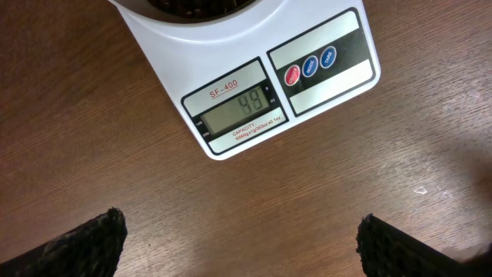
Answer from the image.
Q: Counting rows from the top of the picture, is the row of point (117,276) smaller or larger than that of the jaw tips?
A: larger
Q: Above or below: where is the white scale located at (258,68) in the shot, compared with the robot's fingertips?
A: above
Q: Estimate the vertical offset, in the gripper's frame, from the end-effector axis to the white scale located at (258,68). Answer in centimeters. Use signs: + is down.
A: -3.8
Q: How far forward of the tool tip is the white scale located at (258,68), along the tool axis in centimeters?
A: 11.8
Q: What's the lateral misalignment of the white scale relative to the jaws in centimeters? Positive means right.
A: +0.9
